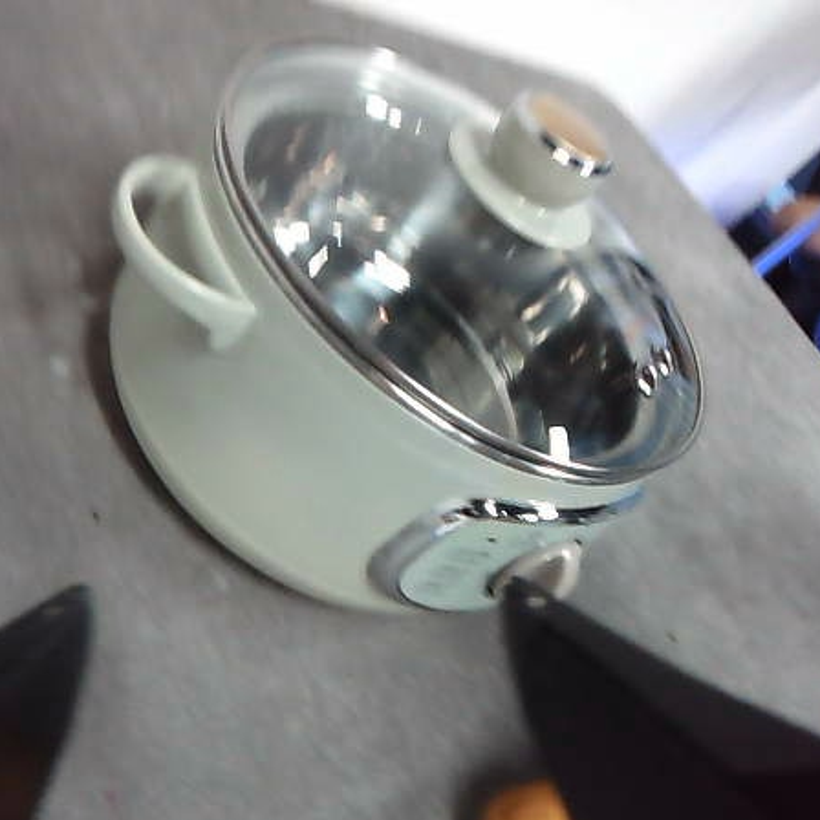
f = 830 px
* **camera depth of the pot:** 415mm
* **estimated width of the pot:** 256mm
